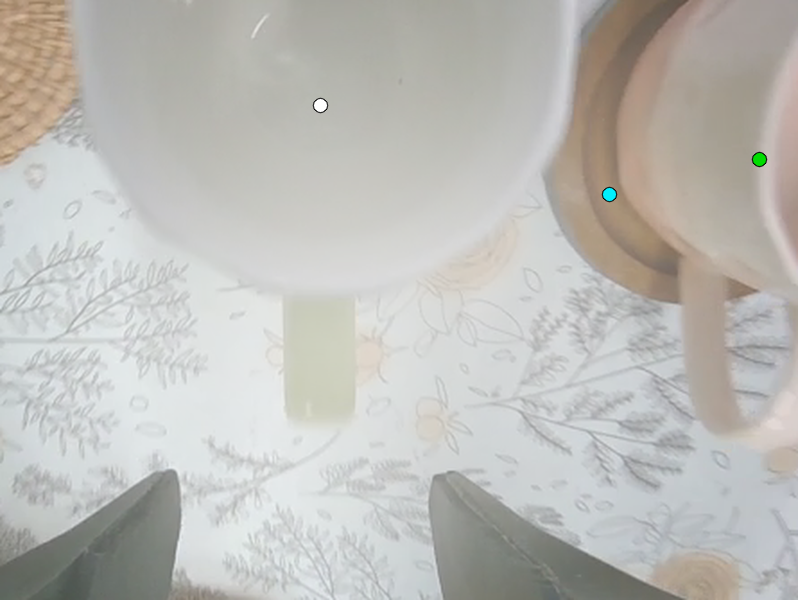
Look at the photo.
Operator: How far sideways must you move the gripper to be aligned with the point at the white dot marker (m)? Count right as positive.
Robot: 0.004
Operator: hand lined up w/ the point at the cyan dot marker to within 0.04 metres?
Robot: No.
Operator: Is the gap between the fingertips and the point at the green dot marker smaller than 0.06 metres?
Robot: No.
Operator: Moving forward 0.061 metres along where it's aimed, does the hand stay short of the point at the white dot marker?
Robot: Yes.
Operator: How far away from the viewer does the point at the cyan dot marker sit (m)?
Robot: 0.225
